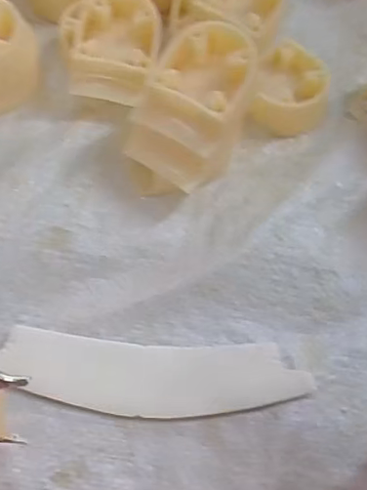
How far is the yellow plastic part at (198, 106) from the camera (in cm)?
30.2
